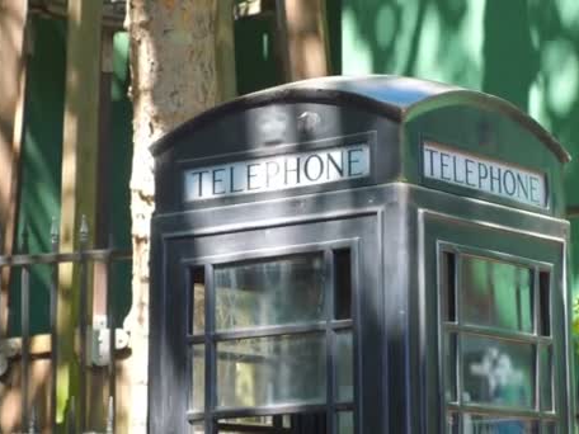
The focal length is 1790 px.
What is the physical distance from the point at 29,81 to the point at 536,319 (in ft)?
21.7

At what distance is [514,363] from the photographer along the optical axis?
226 inches

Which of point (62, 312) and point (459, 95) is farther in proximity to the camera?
point (62, 312)

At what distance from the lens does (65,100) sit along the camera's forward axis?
433 inches

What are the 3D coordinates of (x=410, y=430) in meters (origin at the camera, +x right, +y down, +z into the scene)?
(0.36, 0.63, 5.30)

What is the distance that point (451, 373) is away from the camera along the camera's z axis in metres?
5.50

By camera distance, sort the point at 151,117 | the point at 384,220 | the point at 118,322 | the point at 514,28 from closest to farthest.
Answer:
the point at 384,220
the point at 151,117
the point at 514,28
the point at 118,322

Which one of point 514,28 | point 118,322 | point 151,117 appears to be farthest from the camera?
point 118,322

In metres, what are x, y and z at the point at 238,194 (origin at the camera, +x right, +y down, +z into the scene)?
(-0.17, -0.07, 5.79)

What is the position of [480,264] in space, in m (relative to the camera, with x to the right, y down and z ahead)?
(0.61, 0.15, 5.68)

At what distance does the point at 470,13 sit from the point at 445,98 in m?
3.89

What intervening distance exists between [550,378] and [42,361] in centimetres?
510

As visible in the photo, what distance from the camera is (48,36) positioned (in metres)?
12.0

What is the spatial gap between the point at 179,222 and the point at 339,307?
68 centimetres

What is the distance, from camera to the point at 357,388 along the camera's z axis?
17.8ft

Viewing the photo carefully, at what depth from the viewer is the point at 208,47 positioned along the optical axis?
313 inches

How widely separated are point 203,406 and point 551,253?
1268 millimetres

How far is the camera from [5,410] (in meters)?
10.4

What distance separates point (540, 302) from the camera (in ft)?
19.3

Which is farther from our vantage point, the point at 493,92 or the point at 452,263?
the point at 493,92

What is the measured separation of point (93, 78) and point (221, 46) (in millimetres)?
905

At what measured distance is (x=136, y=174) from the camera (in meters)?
7.76

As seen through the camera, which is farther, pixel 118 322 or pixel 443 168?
pixel 118 322
